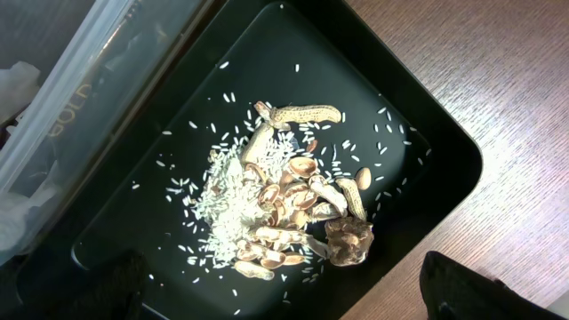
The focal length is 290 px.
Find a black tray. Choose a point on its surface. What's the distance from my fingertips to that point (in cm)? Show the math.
Where the fingertips would meet: pixel (281, 264), depth ≈ 9.5 cm
Black tray: pixel (261, 36), depth ≈ 19.5 cm
Ahead = object depth - fingertip depth = 19.5 - 9.5 = 10.0 cm
Right of the fingertips ≈ -1.3 cm
Down from the fingertips ≈ -11.8 cm
Distance = √(ahead² + right² + down²) = √(10.0² + (-1.3)² + (-11.8)²) = 15.5 cm
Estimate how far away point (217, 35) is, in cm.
18.8
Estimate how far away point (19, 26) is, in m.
0.185
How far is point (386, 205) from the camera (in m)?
0.228
